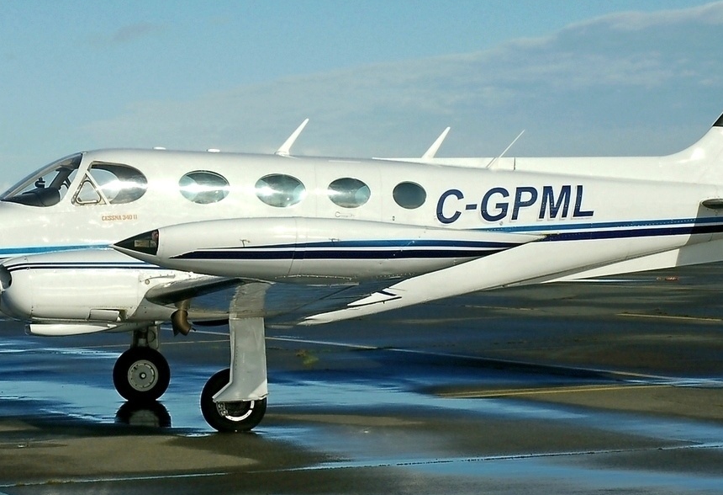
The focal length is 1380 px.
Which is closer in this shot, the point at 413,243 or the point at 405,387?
the point at 413,243

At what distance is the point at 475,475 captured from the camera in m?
11.2

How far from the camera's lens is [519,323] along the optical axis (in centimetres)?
2746

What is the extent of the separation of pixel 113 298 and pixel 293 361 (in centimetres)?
790

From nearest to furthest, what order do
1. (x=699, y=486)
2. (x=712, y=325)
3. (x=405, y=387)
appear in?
(x=699, y=486)
(x=405, y=387)
(x=712, y=325)

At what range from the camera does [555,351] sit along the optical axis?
867 inches

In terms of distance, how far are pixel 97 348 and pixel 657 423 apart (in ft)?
38.7

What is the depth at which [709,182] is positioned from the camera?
1719cm

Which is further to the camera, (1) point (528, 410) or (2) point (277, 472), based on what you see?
(1) point (528, 410)

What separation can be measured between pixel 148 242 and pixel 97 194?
3017 mm

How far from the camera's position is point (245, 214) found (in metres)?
14.7

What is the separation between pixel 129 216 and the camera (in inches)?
576

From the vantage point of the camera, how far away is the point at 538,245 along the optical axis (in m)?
16.0

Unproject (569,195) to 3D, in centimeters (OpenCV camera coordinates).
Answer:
(242, -60, 1607)

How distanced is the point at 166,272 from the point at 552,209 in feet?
15.7

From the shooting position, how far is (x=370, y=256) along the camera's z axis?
12410 mm

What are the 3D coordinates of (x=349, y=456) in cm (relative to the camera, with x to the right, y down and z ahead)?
(-11, 186, 1221)

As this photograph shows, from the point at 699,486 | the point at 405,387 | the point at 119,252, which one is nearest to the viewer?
the point at 699,486

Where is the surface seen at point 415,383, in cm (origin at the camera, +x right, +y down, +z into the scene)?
(71, 178, 1808)

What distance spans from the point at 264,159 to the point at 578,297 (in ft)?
71.5

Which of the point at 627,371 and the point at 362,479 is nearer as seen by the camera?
the point at 362,479

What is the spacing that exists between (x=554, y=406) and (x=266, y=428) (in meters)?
3.54

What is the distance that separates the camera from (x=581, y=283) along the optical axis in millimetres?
43321
